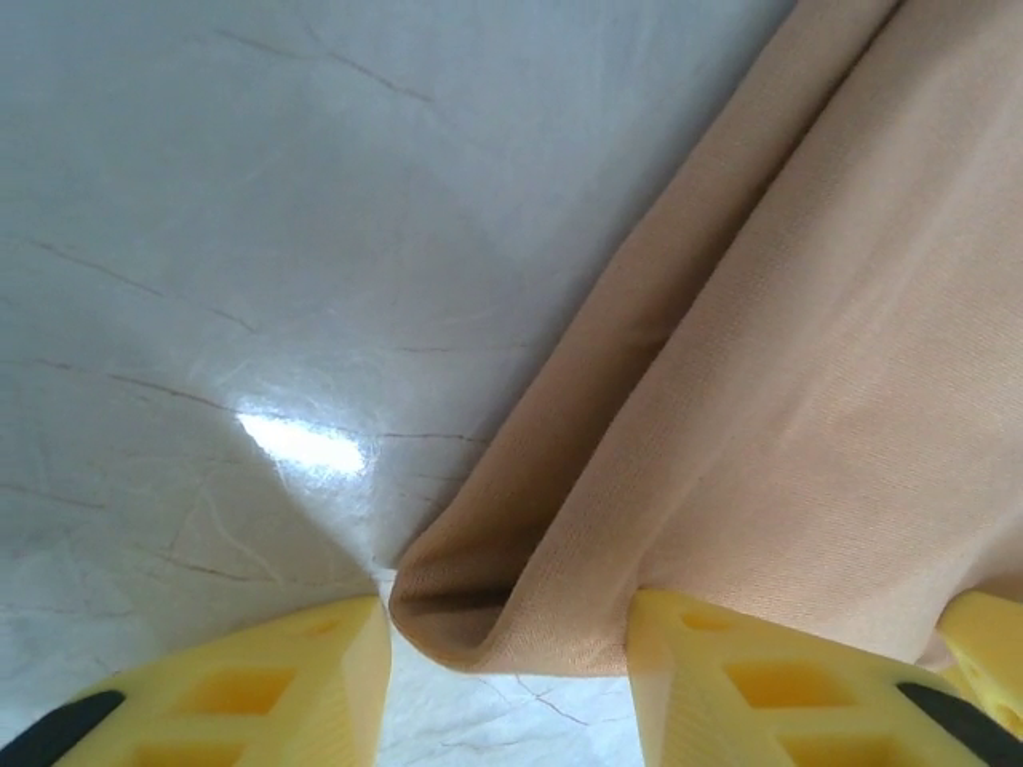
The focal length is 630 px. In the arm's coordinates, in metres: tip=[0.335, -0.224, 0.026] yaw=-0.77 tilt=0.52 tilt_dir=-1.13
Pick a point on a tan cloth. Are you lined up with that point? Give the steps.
Tan cloth: pixel (769, 427)
Going straight down, the gripper lands at: (507, 623)
Error right in the image ≈ 0.044 m
Error up in the image ≈ 0.022 m
Image right, in the arm's axes = (cos(yaw), sin(yaw)) = (cos(-0.77), sin(-0.77)) = (0.718, -0.696)
Image up, in the arm's axes = (-sin(yaw), cos(yaw)) = (0.696, 0.718)
Move = error right × image right + error up × image up = 0.044 × (0.718, -0.696) + 0.022 × (0.696, 0.718) = (0.047, -0.015) m
Target = tip + move = (0.335, -0.224) + (0.047, -0.015) = (0.382, -0.239) m
Length of the move = √(0.047² + (-0.015)²) = 0.049 m
Lined up (within 0.02 m)? 0.049 ≥ 0.02, so no
